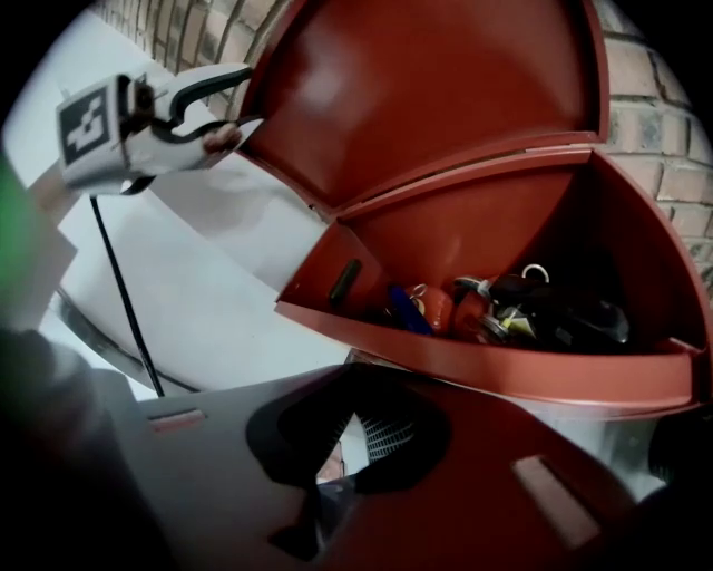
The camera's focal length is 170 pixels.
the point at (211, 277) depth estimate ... 33 centimeters.
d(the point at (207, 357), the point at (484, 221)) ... 62 centimeters.
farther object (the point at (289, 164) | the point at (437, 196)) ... The point at (289, 164).
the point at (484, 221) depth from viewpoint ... 16 centimeters.
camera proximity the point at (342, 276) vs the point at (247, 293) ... The point at (342, 276).
